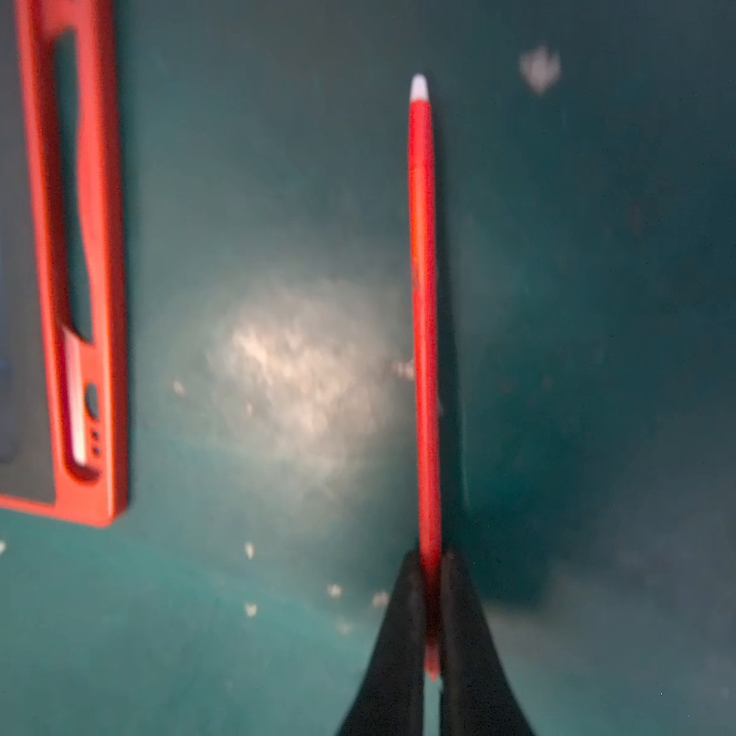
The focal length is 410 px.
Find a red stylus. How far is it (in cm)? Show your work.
Pixel: (420, 100)
Edges: (420, 74), (430, 674)
Apparent span = √((430 - 420)² + (674 - 74)²) = 600 px
True span ≈ 11.8 cm
Depth = focal length · true span / apparent span = 410 · 11.8 / 600 = 8.1 cm
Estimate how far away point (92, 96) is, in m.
0.08
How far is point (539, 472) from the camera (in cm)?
8.8
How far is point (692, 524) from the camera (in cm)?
8.7
